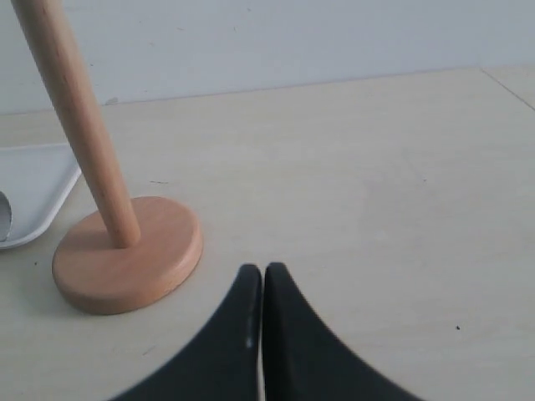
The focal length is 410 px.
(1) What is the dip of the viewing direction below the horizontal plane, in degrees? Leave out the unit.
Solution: 38
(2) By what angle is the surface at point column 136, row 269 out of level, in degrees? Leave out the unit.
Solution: 3
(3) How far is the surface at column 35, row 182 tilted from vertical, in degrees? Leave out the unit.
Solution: 90
